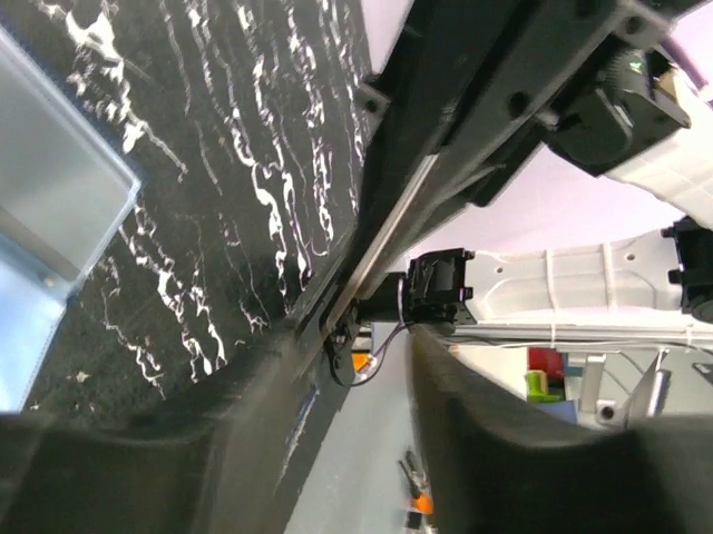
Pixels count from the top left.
Let me know the depth of the point at x=227, y=25. Measure in inches. Answer in JSON. -> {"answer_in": 14.1}
Which one's nearer, the point at x=220, y=162 or the point at x=582, y=356? Answer in JSON. -> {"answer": "point at x=220, y=162"}
Is the point at x=19, y=386 nearer to the point the photo was taken from than the point at x=223, y=245? Answer in JSON. -> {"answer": true}
Please estimate how far the point at x=179, y=170 lies from the point at x=220, y=162. Measure in inches. Answer in JSON. -> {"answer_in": 1.7}
How far are the point at x=19, y=386 and the point at x=711, y=159 from each other (inches)? Answer in JSON. -> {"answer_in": 15.0}
Tell me the distance between the camera and the point at x=179, y=170. Measure in inches. Answer in JSON. -> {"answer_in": 12.0}
